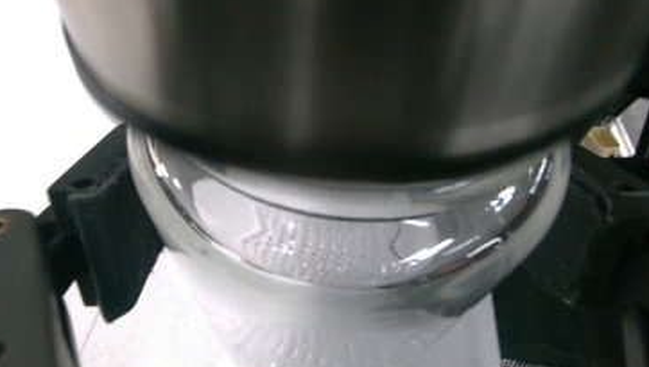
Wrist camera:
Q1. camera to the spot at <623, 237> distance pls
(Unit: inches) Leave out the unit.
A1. 2.9

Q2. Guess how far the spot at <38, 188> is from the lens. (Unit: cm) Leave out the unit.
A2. 21.5

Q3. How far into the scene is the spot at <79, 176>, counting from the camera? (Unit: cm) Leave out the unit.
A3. 7.5

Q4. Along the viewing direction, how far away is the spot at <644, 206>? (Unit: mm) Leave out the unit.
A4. 73

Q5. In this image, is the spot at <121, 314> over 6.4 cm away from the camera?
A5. Yes

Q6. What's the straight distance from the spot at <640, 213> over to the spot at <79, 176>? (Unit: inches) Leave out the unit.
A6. 4.2

